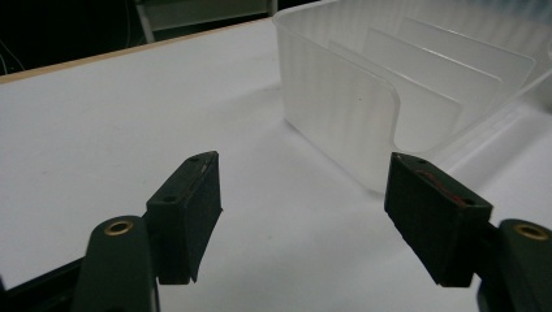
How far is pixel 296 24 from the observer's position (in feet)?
0.75

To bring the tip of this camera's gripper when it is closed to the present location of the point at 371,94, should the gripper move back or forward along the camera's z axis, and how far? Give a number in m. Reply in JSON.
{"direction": "forward", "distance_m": 0.044}

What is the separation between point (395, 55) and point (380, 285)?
202 millimetres

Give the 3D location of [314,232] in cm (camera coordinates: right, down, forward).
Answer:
(2.5, 5.0, 18.6)

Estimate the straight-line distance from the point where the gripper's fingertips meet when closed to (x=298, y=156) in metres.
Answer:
0.12

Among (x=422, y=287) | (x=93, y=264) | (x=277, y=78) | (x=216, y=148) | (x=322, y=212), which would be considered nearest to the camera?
(x=93, y=264)

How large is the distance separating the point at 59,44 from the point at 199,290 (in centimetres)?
164.0

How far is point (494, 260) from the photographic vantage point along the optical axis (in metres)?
0.06

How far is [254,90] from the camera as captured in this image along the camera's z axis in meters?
0.31

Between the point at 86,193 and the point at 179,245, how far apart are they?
0.18 meters

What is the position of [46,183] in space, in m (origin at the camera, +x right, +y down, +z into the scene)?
(-0.175, 0.021, 0.213)

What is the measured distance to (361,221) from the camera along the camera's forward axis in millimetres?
192

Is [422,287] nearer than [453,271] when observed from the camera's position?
No

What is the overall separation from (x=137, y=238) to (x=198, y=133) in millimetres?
203

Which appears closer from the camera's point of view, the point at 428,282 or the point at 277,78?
the point at 428,282

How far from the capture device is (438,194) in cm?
7.4

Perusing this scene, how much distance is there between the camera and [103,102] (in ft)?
0.95

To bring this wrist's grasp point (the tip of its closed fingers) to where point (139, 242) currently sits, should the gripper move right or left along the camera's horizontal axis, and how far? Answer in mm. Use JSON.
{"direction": "left", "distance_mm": 39}

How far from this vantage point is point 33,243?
17.8cm

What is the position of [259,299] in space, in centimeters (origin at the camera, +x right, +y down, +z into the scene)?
(-0.9, 8.0, 15.6)

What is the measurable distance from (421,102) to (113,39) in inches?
72.50

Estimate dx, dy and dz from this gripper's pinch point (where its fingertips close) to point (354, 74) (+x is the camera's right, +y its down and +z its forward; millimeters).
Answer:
(35, -54, 48)

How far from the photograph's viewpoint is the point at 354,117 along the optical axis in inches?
7.06

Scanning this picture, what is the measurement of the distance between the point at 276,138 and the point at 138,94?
0.536 feet

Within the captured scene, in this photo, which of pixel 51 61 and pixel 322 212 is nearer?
pixel 322 212

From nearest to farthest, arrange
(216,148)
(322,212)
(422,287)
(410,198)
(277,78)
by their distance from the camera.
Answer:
(410,198)
(422,287)
(322,212)
(216,148)
(277,78)

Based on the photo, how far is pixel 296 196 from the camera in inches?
8.12
